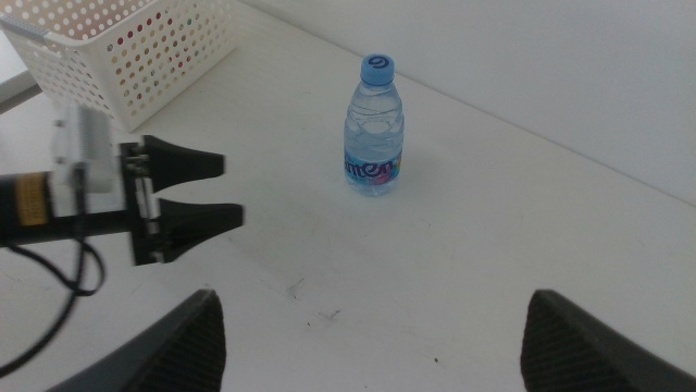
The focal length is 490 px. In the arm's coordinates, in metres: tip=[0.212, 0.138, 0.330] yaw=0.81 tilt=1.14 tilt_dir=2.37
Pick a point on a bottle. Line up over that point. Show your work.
Bottle: pixel (374, 130)
Spot straight below the gripper: below the image
Gap right in the image ≈ 0.025 m
Gap up in the image ≈ 0.333 m
Image right, in the arm's axes = (cos(yaw), sin(yaw)) = (cos(0.81), sin(0.81)) = (0.689, 0.724)
Image up, in the arm's axes = (-sin(yaw), cos(yaw)) = (-0.724, 0.689)
Move = gap right × image right + gap up × image up = 0.025 × (0.689, 0.724) + 0.333 × (-0.724, 0.689) = (-0.224, 0.248) m
Target = tip + move = (0.212, 0.138) + (-0.224, 0.248) = (-0.012, 0.386) m
Length of the move = √((-0.224)² + 0.248²) = 0.334 m
Lined up to begin with (within 0.02 m)? 0.334 ≥ 0.02, so no
